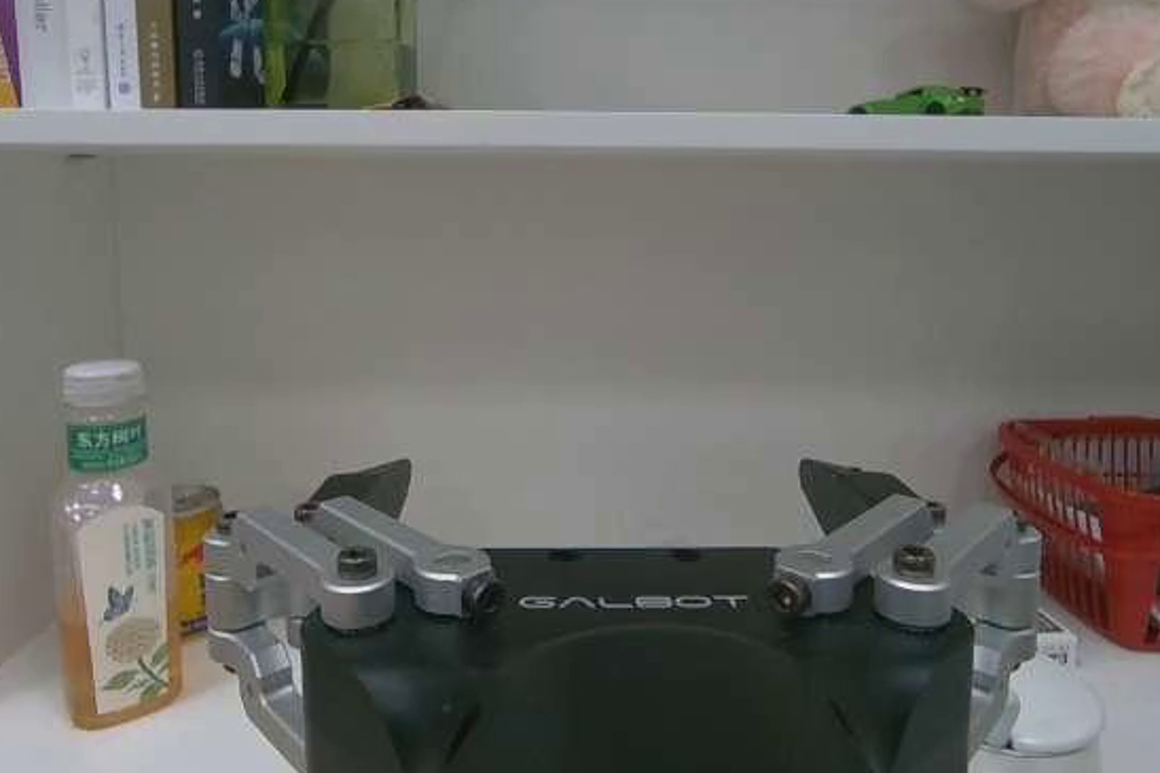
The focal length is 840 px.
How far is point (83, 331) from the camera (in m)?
0.63
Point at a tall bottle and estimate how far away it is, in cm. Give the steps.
Position in the image: (113, 545)
Edge pixels: (103, 360), (124, 721)
Size in the image = √((124 − 103)² + (721 − 360)²) = 362 px
Real size ≈ 20.9 cm
Depth = focal length × real size / size in the image = 840 × 20.9 / 362 = 48.5 cm
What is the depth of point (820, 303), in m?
0.69
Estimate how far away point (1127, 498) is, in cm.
53.5
